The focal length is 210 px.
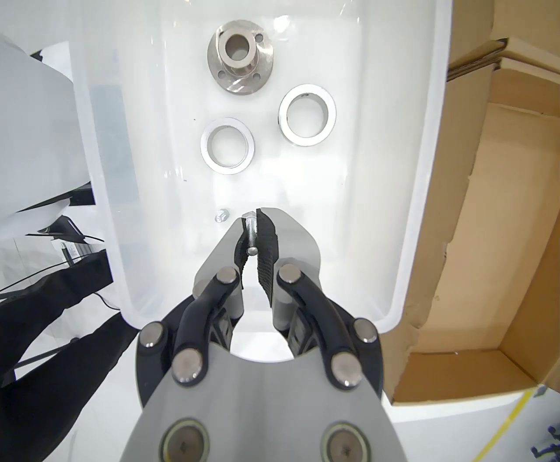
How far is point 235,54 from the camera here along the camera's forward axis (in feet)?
0.541

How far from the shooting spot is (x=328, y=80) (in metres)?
0.183

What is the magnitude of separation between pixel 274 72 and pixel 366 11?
0.094 metres

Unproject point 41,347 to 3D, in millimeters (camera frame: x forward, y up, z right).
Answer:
(1285, -826, -1512)

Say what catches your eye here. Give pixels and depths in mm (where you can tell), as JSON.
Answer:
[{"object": "small bolt", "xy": [250, 230], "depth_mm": 127}, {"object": "flanged hub", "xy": [239, 58], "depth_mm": 168}, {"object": "tiny nut", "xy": [222, 216], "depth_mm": 217}, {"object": "larger ring", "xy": [307, 113]}, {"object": "clear tray", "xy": [421, 184]}, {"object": "smaller ring", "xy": [227, 145]}]

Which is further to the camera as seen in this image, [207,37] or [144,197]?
[144,197]

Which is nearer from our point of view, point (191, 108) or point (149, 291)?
point (149, 291)

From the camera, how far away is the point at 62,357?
52.1 centimetres

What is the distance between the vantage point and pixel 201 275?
91 millimetres

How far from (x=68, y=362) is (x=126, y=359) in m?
0.953

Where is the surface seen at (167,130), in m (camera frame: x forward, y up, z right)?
(0.198, 0.087, -0.097)

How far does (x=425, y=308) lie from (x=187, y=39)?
0.313 metres

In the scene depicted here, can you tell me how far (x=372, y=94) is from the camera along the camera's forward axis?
0.185m

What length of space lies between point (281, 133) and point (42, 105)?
24.3 centimetres

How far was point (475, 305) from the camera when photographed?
0.815 feet

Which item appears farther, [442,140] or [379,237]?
[379,237]

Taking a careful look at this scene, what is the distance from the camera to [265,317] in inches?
6.04

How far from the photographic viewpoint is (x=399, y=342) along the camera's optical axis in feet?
0.678
